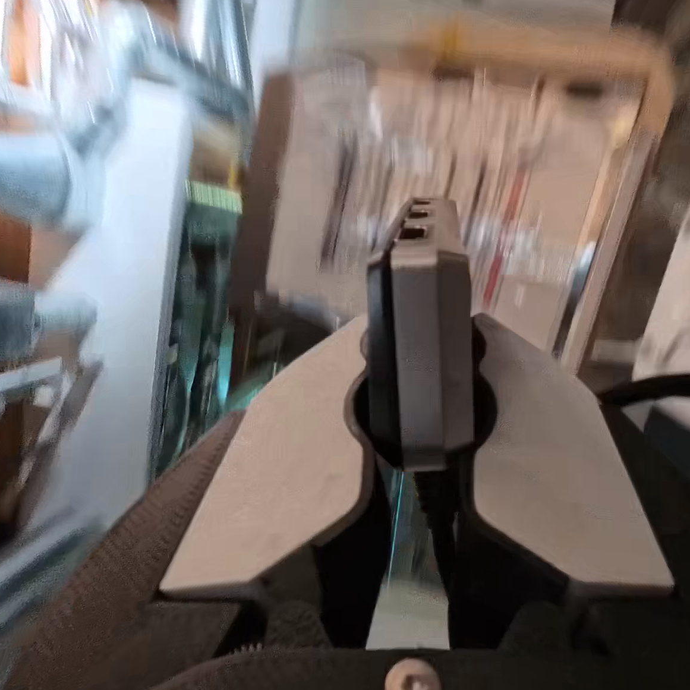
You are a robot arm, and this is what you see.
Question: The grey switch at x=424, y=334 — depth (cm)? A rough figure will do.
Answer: About 8 centimetres.

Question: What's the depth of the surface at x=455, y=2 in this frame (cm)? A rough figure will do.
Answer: Its depth is about 361 centimetres.

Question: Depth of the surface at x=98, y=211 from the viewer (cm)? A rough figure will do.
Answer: It's about 289 centimetres away.

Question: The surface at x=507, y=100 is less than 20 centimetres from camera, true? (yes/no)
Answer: No

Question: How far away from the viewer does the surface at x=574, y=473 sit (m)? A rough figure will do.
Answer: Somewhere near 0.07 metres.

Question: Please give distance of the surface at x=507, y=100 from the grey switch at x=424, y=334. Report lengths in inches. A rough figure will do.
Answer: I get 15 inches.

